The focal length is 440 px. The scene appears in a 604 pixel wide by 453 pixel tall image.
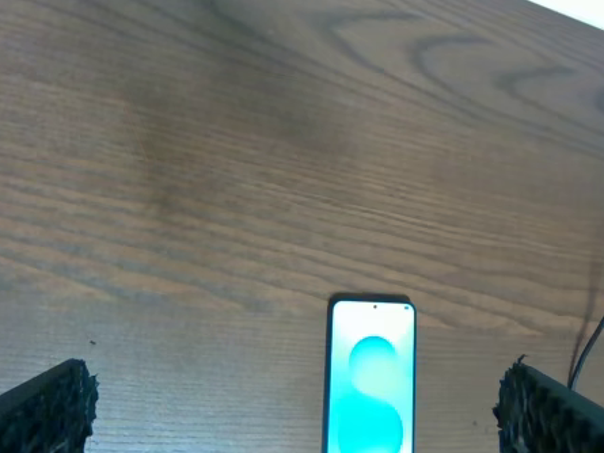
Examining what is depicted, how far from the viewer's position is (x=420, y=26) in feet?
1.384

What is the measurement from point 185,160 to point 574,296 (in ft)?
1.300

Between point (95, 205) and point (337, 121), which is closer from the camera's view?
point (95, 205)

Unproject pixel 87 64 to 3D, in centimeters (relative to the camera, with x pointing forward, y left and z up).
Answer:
(31.3, 15.3, 11.6)

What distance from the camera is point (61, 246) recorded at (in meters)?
0.291

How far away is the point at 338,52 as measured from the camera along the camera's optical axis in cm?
38.6

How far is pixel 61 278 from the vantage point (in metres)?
0.288

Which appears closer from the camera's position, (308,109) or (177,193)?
(177,193)

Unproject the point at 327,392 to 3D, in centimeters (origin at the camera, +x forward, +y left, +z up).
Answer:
(33.4, -1.9, -12.6)

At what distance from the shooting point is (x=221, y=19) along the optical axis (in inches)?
13.91

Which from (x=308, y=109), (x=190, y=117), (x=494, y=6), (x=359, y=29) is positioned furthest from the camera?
(x=494, y=6)

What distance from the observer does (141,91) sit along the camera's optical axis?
32.4cm

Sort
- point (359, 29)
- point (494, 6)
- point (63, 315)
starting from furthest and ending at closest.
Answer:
1. point (494, 6)
2. point (359, 29)
3. point (63, 315)

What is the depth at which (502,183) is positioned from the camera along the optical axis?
16.86 inches

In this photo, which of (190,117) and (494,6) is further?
(494,6)

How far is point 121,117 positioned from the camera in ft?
1.037

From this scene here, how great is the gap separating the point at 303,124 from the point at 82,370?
11.79 inches

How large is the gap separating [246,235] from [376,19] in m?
0.236

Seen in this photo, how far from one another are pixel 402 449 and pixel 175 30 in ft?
1.221

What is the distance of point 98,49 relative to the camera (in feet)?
1.041

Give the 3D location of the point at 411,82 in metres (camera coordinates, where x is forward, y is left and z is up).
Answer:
(0.408, -0.101, 0.134)

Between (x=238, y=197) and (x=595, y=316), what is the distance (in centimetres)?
38.2

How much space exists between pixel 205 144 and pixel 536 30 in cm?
38.8
